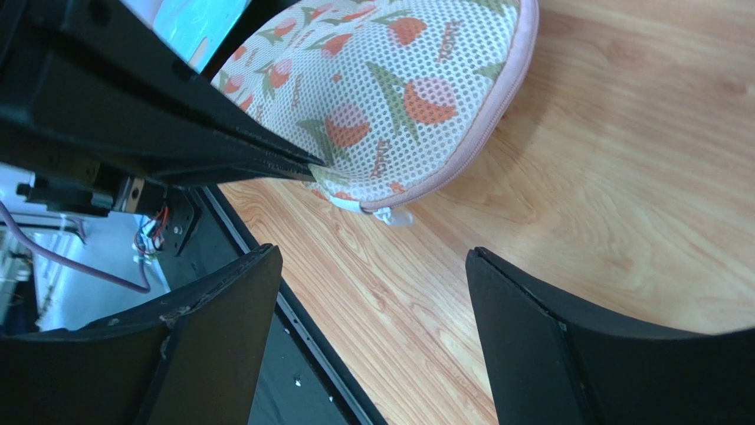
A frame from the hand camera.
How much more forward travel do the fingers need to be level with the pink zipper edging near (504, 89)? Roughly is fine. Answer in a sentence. Ignoring sideways offset, the pink zipper edging near (504, 89) is ahead of the fingertips along the approach axis by 6 centimeters.
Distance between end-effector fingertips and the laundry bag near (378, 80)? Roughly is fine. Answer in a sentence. The laundry bag near (378, 80) lies roughly 9 centimeters from the fingertips.
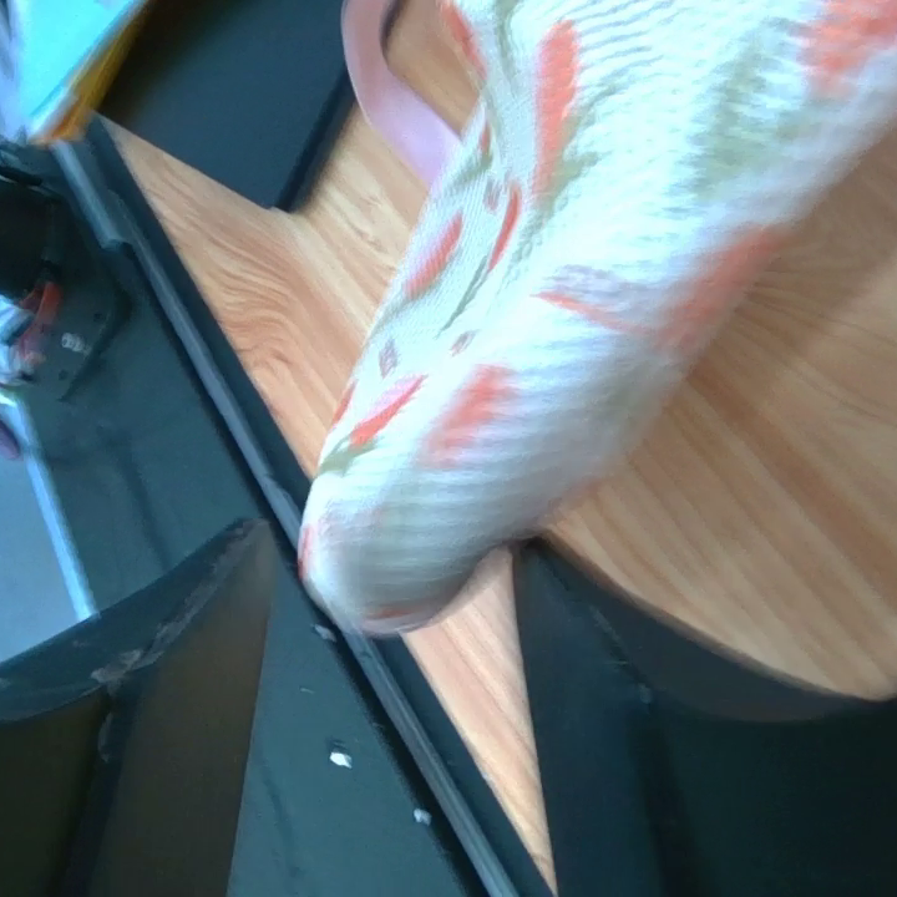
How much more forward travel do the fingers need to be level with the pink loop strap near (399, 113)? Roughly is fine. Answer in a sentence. Ignoring sideways offset, the pink loop strap near (399, 113) is ahead of the fingertips along the approach axis by 21 centimeters.
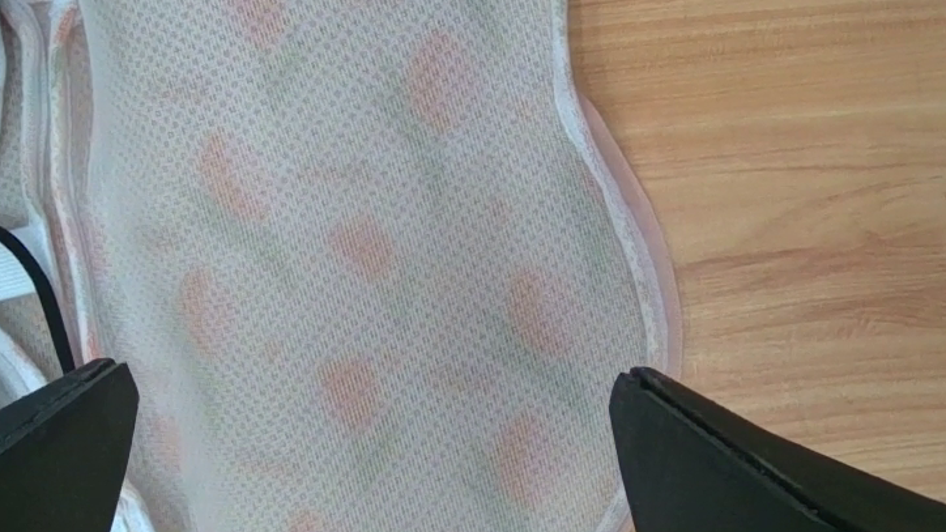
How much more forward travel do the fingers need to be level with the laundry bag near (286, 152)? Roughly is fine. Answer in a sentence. Ignoring sideways offset, the laundry bag near (286, 152) is ahead of the fingertips along the approach axis by 12 centimeters.
